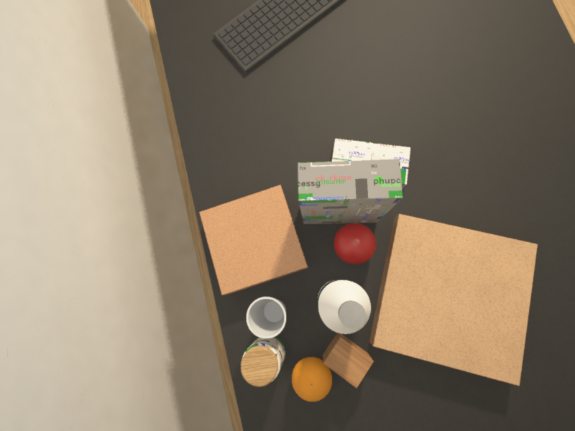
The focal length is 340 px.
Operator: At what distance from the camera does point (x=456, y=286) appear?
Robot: 62.0 cm
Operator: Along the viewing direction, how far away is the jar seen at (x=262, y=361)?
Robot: 55.8 cm
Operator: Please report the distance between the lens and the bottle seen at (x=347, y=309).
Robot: 38.5 cm
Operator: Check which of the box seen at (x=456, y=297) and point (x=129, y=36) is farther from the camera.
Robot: Point (x=129, y=36)
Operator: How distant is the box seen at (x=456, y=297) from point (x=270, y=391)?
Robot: 39.2 cm
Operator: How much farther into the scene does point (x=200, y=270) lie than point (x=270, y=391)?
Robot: 75.2 cm
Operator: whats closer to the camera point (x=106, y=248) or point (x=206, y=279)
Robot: Point (x=106, y=248)
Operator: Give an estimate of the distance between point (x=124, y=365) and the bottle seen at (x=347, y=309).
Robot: 60.6 cm
